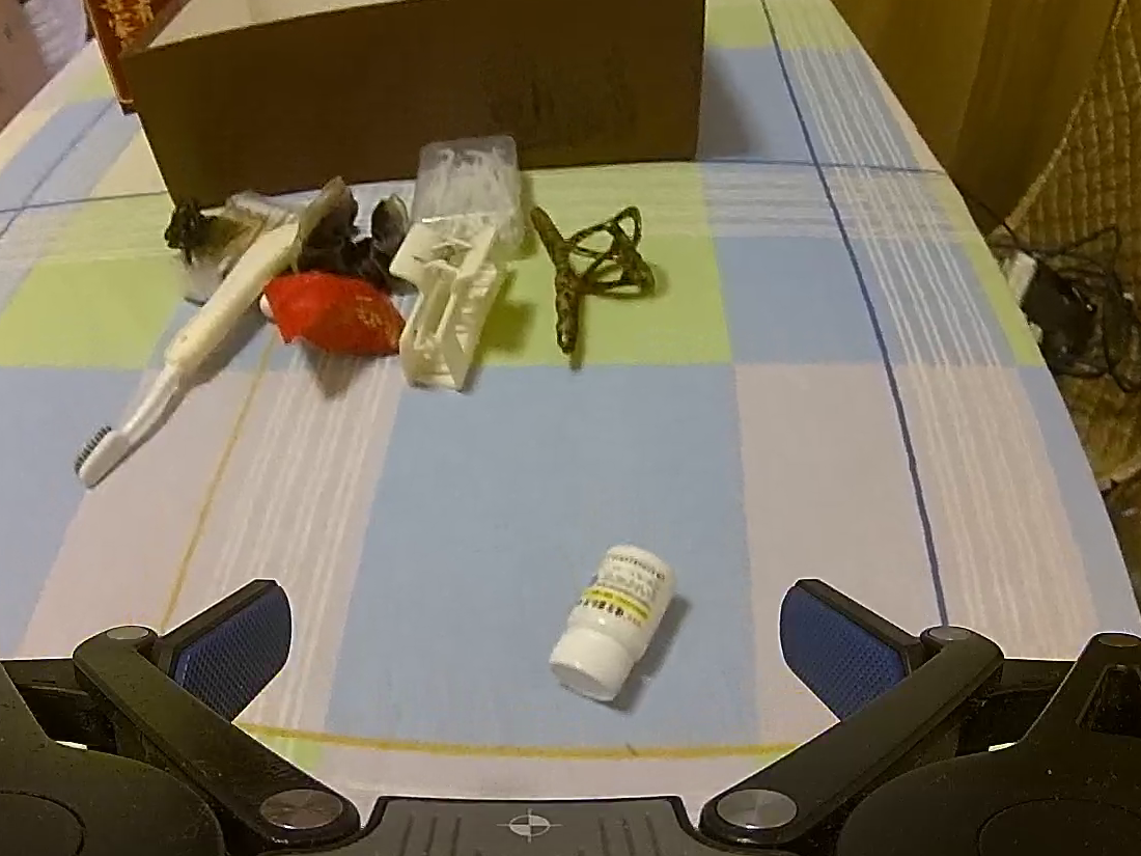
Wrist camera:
Which way along the image's horizontal axis does the brown box near column 325, row 49 need to go to meet the white pill bottle? Reply with left or right. Answer in JSON.
Answer:
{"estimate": "right"}
The brown box near column 325, row 49 doesn't move, so does the white pill bottle have to travel farther from the camera or closer to the camera to get to it? Answer in JSON.
Answer:
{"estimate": "farther"}
In the image, should the brown box near column 325, row 49 move up or down to reach the white pill bottle? Answer in JSON.
Answer:
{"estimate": "down"}
Is the width of the white pill bottle larger than 1cm? Answer in JSON.
Answer:
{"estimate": true}
